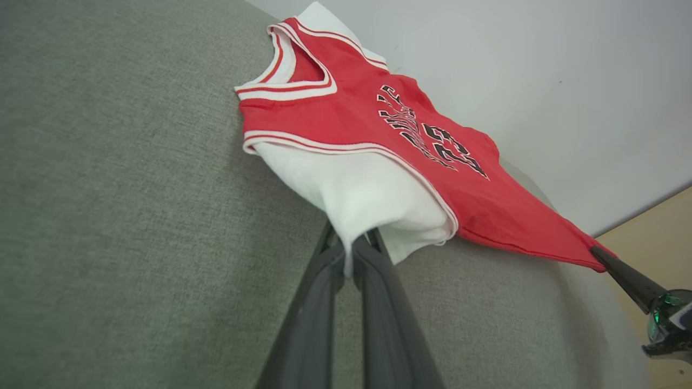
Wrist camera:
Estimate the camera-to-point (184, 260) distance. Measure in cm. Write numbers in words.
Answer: Twelve centimetres.
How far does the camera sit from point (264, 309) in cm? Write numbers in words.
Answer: Thirteen centimetres.
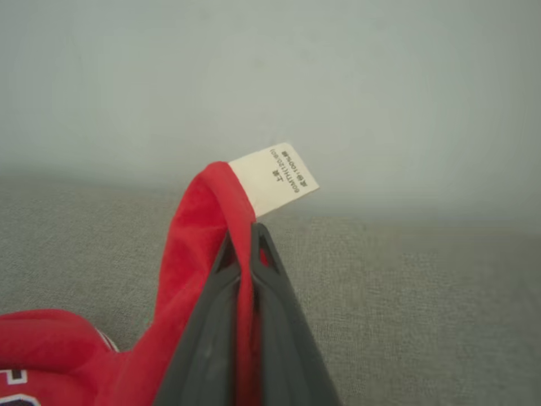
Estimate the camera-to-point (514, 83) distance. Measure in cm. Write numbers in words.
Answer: Twenty-nine centimetres.
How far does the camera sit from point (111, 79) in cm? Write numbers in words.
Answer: Thirty-four centimetres.
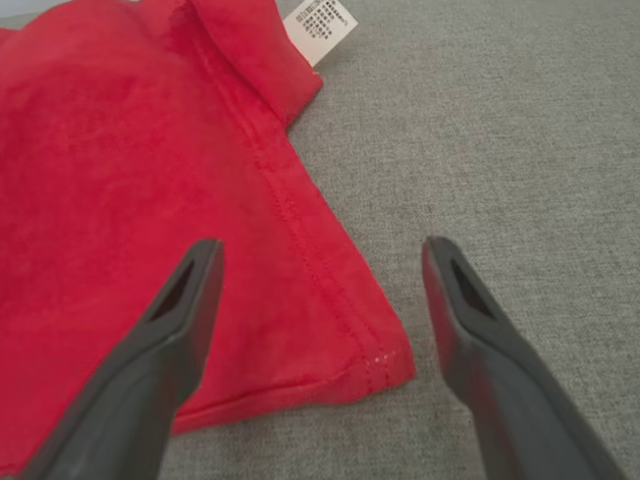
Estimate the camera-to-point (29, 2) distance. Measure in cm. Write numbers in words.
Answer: Fifty-two centimetres.
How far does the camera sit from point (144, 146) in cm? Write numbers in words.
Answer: Seventeen centimetres.
